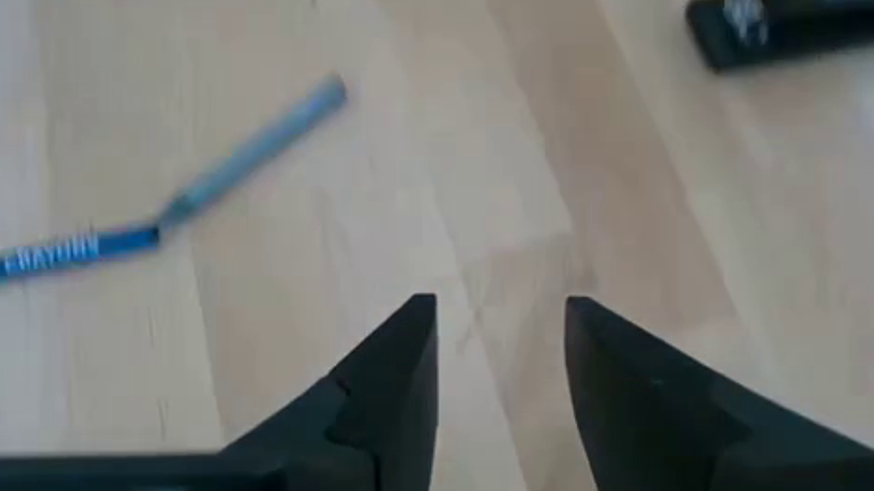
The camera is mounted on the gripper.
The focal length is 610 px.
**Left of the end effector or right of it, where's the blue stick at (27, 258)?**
Left.

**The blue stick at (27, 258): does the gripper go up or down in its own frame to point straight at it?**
Down.

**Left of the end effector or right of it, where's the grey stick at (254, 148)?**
Left.

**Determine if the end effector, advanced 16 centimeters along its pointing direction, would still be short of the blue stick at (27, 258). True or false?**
False.

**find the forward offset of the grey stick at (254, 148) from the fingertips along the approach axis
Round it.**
0.13 meters.

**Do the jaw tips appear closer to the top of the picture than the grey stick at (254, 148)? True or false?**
False.

